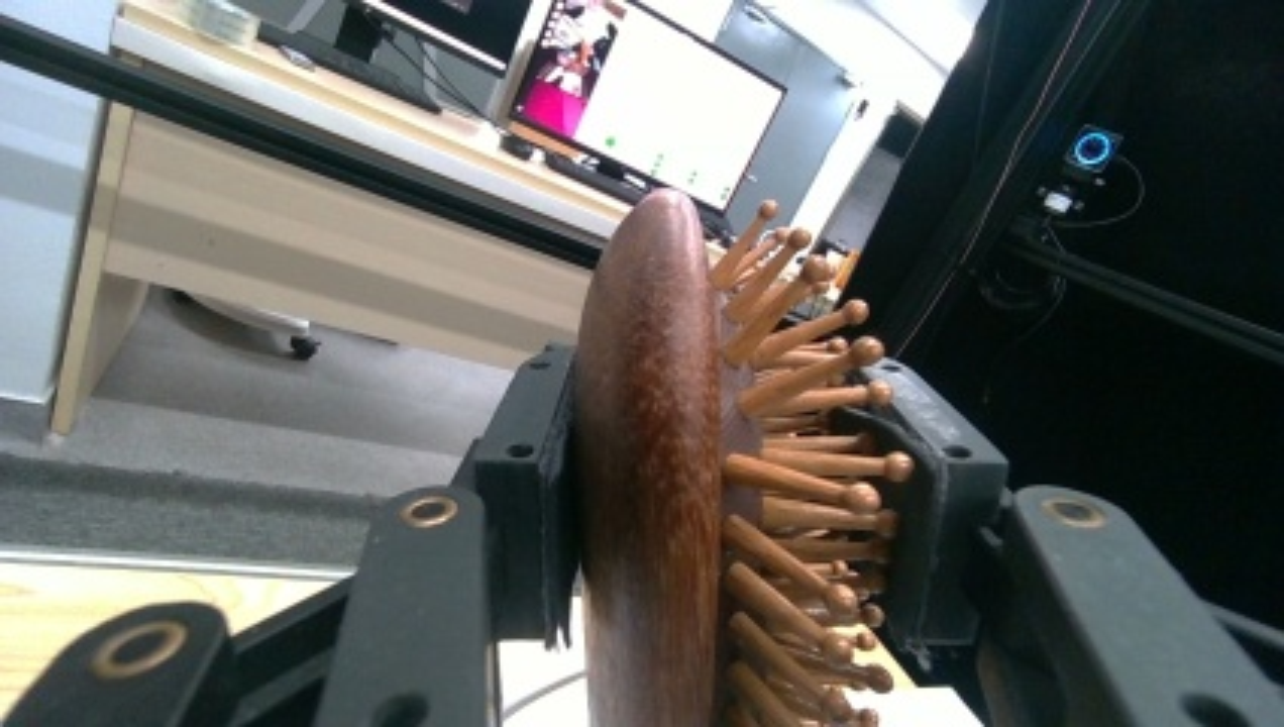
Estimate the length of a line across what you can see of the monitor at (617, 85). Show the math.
Real size ≈ 61.4 cm
Edge pixels: (532, 43), (752, 153)
Apparent size = √((752 - 532)² + (153 - 43)²) = 246 px
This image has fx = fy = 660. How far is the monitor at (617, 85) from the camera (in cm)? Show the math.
Distance = focal length · real size / apparent size = 660 · 61.4 / 246 = 164.7 cm
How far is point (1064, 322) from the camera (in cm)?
127.5
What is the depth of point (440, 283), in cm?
129.4
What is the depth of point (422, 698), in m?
0.05
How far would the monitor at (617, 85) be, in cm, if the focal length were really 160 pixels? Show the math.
Distance = focal length · real size / apparent size = 160 · 61.4 / 246 = 39.9 cm
